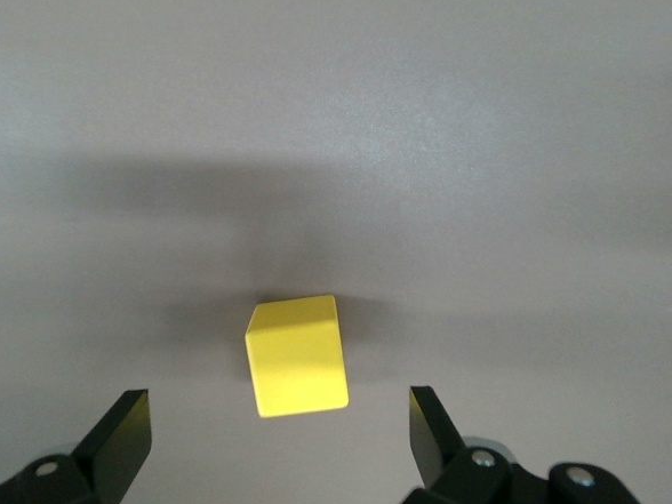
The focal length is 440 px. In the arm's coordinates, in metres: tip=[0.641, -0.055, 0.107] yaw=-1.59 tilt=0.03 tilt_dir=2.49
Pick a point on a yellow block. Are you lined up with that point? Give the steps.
Yellow block: pixel (292, 335)
Spot straight below the gripper: (289, 333)
Gap right in the image ≈ 0.002 m
Gap up in the image ≈ -0.001 m
Image right, in the arm's axes = (cos(yaw), sin(yaw)) = (cos(-1.59), sin(-1.59)) = (-0.019, -1.000)
Image up, in the arm's axes = (-sin(yaw), cos(yaw)) = (1.000, -0.019)
Move = gap right · image right + gap up · image up = 0.002 · (-0.019, -1.000) + (-0.001) · (1.000, -0.019) = (-0.001, -0.002) m
Goal = tip + move = (0.641, -0.055) + (-0.001, -0.002) = (0.640, -0.057) m
Distance to move = √((-0.001)² + (-0.002)²) = 0.002 m
Lined up (within 0.02 m)? 0.002 < 0.02, so yes
